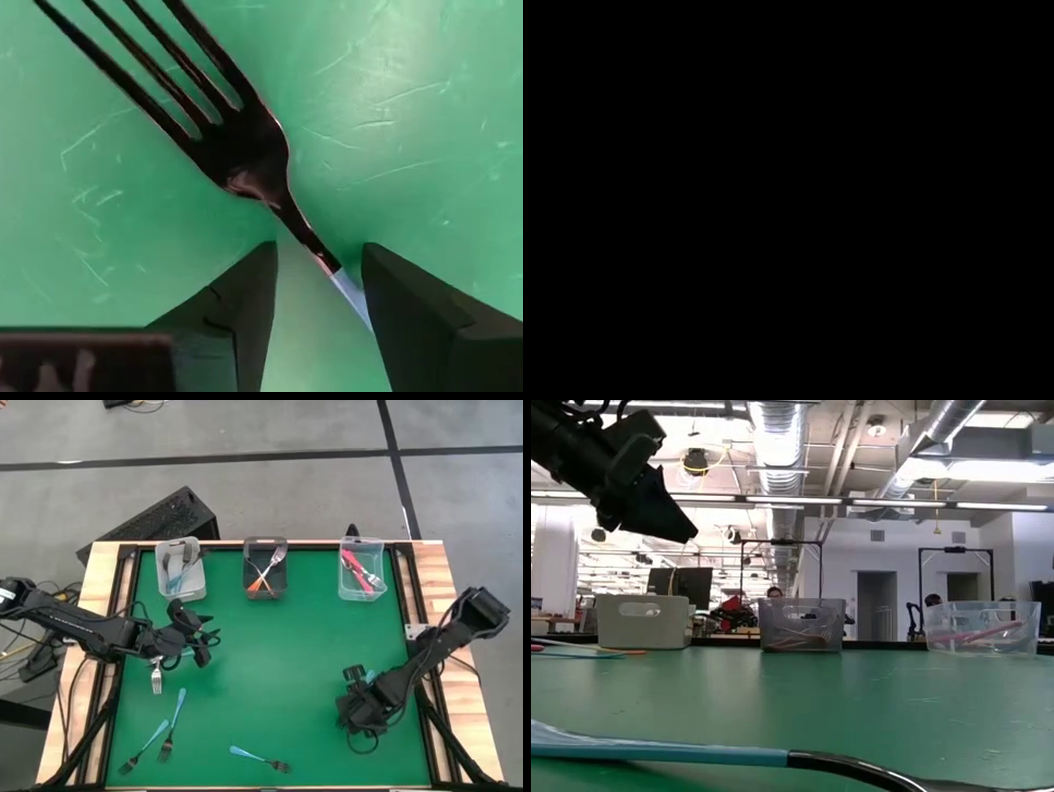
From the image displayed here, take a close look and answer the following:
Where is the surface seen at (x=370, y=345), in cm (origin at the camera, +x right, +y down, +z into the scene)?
(3.2, 4.4, 10.0)

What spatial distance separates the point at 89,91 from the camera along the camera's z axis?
0.08 metres

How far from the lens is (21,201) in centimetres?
8.4

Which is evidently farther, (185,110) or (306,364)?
(306,364)

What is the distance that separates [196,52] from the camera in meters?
0.08

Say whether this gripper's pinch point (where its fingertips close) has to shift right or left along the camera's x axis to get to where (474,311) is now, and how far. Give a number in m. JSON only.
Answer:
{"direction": "right", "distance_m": 0.020}

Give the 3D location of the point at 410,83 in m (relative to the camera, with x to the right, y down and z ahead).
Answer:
(0.034, -0.026, 0.078)

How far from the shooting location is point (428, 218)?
0.09 meters

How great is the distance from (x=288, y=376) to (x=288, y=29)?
89mm

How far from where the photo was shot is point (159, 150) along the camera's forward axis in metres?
0.08

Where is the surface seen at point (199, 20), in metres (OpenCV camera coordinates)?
(-0.013, -0.036, 0.074)

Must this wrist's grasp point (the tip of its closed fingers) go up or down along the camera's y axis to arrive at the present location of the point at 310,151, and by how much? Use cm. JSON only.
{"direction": "up", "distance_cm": 2.9}

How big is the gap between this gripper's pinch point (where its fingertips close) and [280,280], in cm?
1.9

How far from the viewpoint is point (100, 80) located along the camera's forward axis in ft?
0.25

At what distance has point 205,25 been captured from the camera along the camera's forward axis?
7.4 centimetres

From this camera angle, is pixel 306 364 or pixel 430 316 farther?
pixel 306 364

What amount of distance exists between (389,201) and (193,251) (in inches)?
1.97

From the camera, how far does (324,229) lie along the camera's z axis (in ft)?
0.29

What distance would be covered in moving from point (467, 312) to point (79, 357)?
0.200ft

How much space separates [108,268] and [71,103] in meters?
0.04

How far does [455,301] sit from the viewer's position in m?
0.07

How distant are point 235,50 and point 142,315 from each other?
2.71 inches

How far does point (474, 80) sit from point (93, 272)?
10.5 cm

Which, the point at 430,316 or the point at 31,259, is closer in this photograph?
the point at 430,316

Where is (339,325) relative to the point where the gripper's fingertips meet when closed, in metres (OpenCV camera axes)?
(0.003, 0.018, -0.008)
